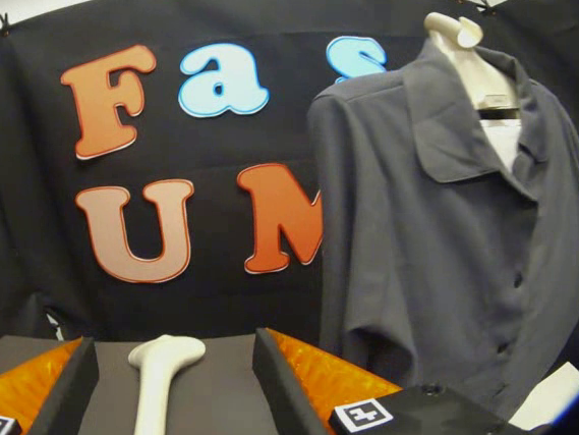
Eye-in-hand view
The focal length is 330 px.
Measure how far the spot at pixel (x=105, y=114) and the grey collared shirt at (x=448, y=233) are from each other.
~95.2 cm
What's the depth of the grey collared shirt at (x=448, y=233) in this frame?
~30.1 cm
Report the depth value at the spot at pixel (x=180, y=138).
~87.9 cm
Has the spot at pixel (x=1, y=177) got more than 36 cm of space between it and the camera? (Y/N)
Y
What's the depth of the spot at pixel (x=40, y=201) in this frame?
~85.1 cm
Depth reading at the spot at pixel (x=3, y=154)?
~76.4 cm
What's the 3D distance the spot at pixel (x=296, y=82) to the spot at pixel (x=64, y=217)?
~87.8 cm
